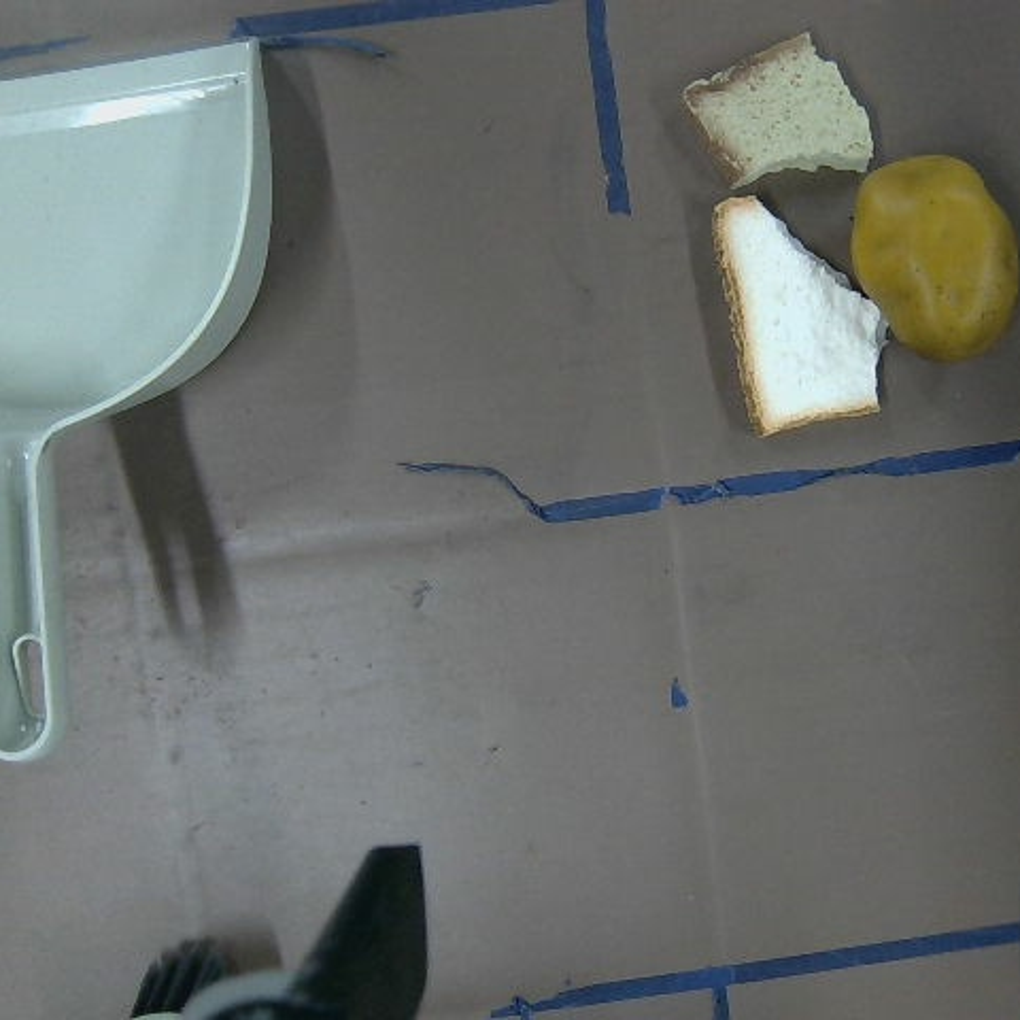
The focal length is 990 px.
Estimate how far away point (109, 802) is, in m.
0.472
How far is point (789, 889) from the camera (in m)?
0.488
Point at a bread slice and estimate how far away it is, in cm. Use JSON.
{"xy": [806, 334], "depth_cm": 45.4}
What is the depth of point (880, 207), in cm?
43.0
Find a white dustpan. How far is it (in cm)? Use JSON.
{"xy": [117, 179], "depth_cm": 44.9}
